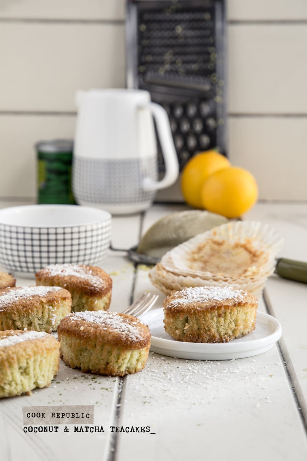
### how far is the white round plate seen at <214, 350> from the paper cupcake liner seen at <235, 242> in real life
~19.9 cm

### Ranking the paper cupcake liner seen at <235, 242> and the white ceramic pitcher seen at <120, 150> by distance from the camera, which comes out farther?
the white ceramic pitcher

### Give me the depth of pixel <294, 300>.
~82.9 cm

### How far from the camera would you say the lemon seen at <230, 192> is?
~109.1 cm

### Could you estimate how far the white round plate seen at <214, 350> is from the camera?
~70.0 cm

